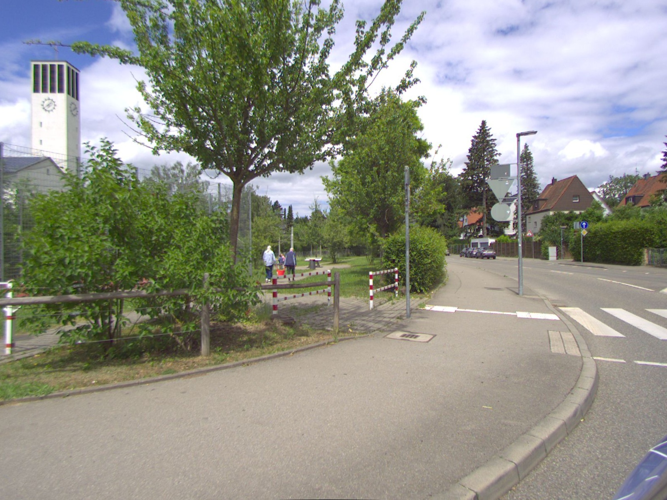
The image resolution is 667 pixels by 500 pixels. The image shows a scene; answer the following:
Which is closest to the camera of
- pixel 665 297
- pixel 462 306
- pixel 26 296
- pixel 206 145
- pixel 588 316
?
pixel 26 296

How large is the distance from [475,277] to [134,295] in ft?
56.9

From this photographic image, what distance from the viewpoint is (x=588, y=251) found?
35943 mm

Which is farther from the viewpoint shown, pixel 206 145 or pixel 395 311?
pixel 395 311

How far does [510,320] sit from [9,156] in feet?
54.8

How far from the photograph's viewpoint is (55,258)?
458 centimetres

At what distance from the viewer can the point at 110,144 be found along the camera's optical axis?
16.3 ft

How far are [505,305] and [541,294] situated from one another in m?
2.75

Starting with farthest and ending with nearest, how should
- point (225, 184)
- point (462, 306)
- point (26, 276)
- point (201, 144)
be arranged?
point (225, 184), point (462, 306), point (201, 144), point (26, 276)

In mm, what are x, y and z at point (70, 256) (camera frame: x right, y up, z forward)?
(-2797, -71, 4376)

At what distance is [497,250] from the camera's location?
206 ft

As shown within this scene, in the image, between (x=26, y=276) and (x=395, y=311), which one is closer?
(x=26, y=276)

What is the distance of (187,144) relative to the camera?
23.8 feet

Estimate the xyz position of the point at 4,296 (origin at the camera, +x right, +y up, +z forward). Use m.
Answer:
(-3.53, -0.48, 4.43)

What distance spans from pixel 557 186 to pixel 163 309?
73128 mm

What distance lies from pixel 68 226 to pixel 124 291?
3.58 feet

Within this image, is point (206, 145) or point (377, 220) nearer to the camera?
point (206, 145)

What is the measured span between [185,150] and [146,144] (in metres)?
0.92

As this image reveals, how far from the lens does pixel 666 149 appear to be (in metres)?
67.7

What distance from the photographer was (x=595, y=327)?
8261 millimetres

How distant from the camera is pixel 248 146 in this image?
666 cm

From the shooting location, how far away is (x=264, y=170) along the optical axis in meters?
7.41

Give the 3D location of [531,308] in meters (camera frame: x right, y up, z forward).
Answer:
(5.01, -1.44, 10.52)
